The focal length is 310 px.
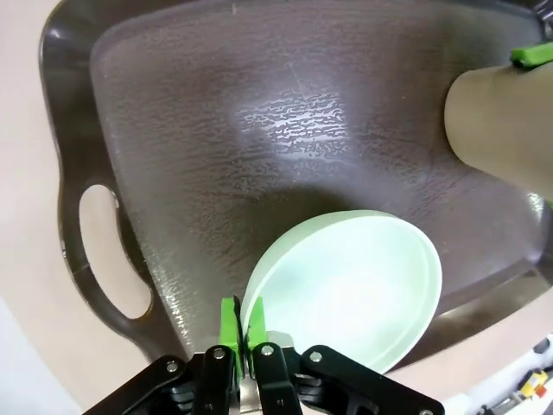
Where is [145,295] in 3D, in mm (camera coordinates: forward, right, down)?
(187, -80, 52)

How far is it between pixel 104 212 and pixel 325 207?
0.131 m

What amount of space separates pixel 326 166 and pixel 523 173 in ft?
0.364

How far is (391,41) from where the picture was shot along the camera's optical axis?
0.153 m

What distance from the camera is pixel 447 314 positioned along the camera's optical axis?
0.228m

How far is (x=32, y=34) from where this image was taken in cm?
12.5

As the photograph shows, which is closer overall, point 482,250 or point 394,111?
point 394,111

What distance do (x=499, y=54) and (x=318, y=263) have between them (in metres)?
0.198

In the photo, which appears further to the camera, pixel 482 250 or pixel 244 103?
pixel 482 250

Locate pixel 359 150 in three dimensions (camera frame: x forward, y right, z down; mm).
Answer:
(174, 52, -37)

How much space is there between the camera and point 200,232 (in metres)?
0.178

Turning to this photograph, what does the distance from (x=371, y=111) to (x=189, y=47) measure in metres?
0.106

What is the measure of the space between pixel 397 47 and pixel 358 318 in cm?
16.1

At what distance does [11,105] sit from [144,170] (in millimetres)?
104

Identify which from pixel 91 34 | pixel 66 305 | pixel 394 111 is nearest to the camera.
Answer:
pixel 91 34

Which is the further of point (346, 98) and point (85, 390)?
point (85, 390)

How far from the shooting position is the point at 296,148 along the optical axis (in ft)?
0.556

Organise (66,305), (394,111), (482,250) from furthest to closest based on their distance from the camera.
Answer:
(482,250)
(66,305)
(394,111)

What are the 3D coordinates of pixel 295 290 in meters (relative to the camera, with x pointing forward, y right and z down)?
(0.162, 0.014, 0.040)

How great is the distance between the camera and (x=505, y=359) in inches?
11.74

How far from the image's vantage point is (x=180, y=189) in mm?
169

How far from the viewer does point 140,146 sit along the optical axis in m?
0.158

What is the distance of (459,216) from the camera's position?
0.643ft
